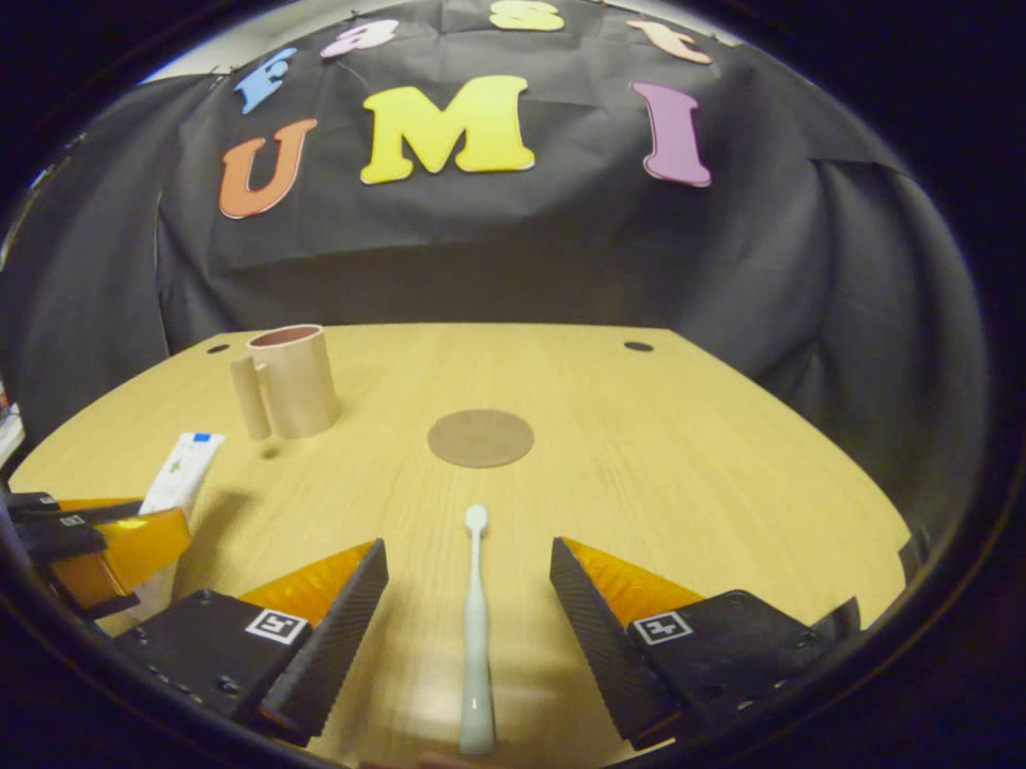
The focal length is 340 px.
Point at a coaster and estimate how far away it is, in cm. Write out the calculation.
Position in the image: (480, 438)
Edges: (428, 438), (533, 438)
Apparent size = 533 - 428 = 105 px
True size ≈ 9.5 cm
Depth = focal length * true size / apparent size = 340 * 9.5 / 105 = 30.8 cm
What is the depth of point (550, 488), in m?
0.239
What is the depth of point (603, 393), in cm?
39.4
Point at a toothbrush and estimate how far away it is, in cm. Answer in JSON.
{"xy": [476, 630], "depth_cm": 13.1}
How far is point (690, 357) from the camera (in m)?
0.531
